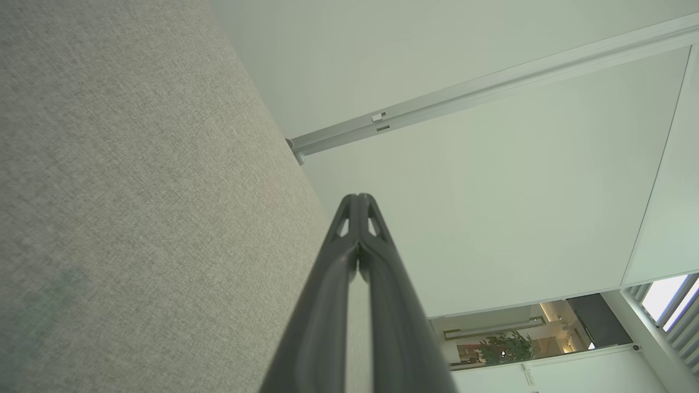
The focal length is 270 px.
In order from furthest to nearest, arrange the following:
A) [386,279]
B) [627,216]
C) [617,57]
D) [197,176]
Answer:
[627,216]
[617,57]
[197,176]
[386,279]

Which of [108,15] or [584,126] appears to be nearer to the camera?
[108,15]

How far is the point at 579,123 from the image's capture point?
64.7 centimetres

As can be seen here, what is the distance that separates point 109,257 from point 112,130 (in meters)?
0.07

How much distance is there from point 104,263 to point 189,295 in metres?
0.06

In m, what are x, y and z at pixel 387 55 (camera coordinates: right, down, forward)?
(0.081, -0.292, 0.588)

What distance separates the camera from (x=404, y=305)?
2.46 inches

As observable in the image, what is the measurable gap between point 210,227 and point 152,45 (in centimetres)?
14.4

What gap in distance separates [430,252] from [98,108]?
0.93 metres

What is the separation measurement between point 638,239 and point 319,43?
3.949ft

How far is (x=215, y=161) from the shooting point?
22.6cm

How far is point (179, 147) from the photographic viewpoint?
7.64 inches

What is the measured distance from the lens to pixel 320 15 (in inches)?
21.70

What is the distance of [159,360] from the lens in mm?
147

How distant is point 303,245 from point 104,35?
26.9cm

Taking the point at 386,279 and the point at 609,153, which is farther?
the point at 609,153

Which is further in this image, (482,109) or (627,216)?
(627,216)

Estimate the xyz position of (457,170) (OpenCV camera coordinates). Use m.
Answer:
(0.300, -0.046, 0.747)

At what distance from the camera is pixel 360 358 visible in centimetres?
43.7

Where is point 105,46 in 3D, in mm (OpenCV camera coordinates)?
(-154, -88, 158)

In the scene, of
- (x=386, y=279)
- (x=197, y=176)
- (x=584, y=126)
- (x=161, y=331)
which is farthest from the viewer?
(x=584, y=126)

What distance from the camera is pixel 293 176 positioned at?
374mm

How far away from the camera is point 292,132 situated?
0.71 metres
